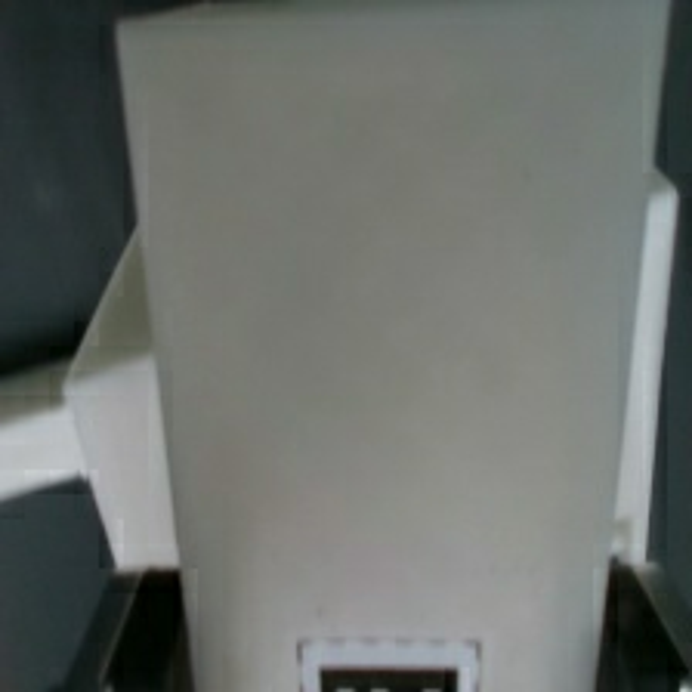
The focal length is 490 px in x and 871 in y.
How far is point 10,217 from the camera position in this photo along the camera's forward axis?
0.228m

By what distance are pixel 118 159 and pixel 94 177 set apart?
0.013 metres

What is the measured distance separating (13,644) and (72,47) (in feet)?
0.697

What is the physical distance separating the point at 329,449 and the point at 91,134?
0.640 ft

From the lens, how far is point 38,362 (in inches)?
9.76

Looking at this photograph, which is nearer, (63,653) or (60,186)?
(60,186)

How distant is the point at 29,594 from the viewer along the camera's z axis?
286 millimetres

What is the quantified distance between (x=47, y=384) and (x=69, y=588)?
0.276 feet

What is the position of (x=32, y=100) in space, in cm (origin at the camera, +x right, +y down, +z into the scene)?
(-14.0, -5.9, 21.5)

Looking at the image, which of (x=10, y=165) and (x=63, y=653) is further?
(x=63, y=653)

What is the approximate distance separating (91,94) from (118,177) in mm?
22

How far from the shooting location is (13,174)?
22.3 centimetres

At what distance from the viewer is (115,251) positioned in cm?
23.5

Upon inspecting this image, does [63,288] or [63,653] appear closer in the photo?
[63,288]

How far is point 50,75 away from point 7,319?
0.076m

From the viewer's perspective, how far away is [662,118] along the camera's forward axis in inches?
8.79

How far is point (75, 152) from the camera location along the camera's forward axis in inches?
8.73

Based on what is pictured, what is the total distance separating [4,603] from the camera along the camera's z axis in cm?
28.7

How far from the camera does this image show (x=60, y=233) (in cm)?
23.1

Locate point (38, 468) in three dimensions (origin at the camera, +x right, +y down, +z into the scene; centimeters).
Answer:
(-15.3, 3.5, 24.0)

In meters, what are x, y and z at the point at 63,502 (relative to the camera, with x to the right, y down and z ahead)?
(-0.158, 0.050, 0.270)
